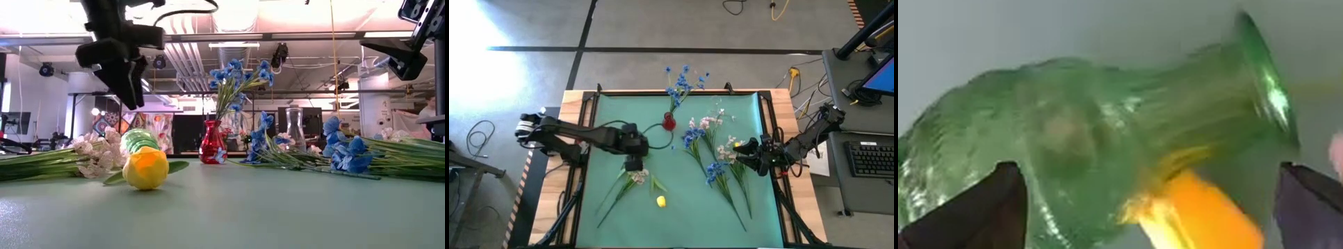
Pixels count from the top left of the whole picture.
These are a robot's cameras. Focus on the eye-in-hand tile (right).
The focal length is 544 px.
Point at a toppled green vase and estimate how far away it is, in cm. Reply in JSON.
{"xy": [1086, 151], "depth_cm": 16.2}
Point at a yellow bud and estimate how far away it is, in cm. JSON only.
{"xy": [1198, 236], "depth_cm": 17.8}
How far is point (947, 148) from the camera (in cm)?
16.7
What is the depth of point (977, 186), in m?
0.094
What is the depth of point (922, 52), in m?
0.245
